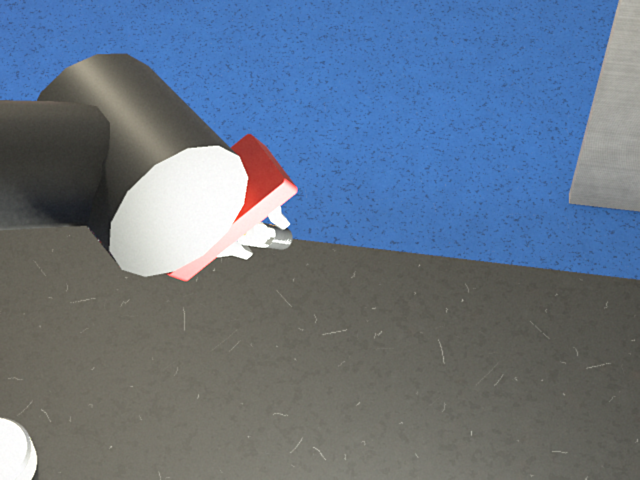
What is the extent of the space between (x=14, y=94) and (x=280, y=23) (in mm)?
687

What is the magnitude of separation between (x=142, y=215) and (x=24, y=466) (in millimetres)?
592

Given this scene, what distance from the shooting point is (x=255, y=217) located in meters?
0.714

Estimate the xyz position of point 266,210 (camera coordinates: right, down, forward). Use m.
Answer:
(-0.036, -0.020, 0.716)

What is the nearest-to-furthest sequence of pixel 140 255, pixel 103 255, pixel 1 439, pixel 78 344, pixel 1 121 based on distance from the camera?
pixel 1 121 < pixel 140 255 < pixel 1 439 < pixel 78 344 < pixel 103 255

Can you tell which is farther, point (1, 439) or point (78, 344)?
point (78, 344)

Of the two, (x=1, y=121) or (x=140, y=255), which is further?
(x=140, y=255)

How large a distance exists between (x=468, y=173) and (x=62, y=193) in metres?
1.915

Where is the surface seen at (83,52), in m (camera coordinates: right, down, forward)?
(-0.589, -0.467, 2.673)

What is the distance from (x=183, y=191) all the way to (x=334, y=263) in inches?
28.22

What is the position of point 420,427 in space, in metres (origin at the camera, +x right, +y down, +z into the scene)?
(0.106, 0.197, 1.129)

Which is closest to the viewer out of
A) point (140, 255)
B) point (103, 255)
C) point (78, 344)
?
point (140, 255)

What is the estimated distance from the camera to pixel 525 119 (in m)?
2.515

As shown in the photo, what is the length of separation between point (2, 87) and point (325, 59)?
0.786m

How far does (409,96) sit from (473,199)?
35.8 cm

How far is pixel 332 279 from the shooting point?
49.59 inches

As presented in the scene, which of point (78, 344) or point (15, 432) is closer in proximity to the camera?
point (15, 432)

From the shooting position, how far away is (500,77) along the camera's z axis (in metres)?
2.614

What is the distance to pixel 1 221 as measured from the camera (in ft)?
1.766

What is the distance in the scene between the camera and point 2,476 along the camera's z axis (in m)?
1.051

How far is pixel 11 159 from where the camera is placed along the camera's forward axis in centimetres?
52.4

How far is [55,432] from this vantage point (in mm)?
1124

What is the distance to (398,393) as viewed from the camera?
3.794ft
